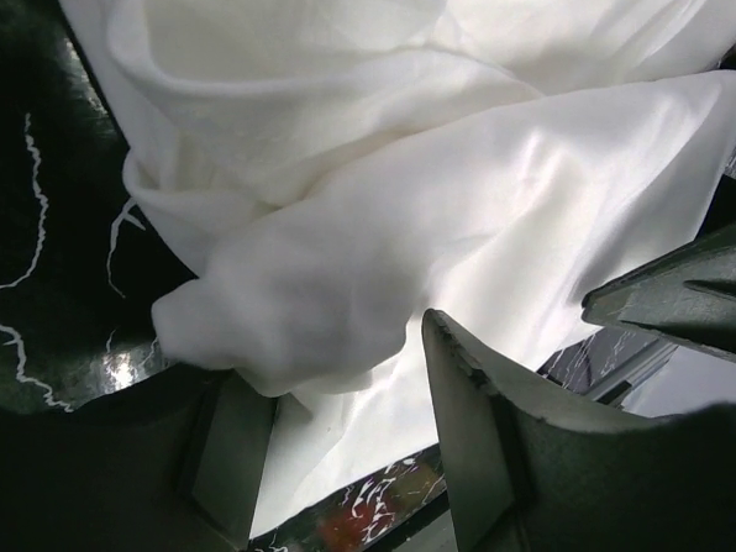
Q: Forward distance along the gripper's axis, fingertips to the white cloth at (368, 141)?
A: 2.1 cm
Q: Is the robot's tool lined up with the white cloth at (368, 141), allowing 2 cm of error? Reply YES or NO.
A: NO
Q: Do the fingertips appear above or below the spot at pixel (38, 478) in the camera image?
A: above
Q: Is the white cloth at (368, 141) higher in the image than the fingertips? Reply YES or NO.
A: YES
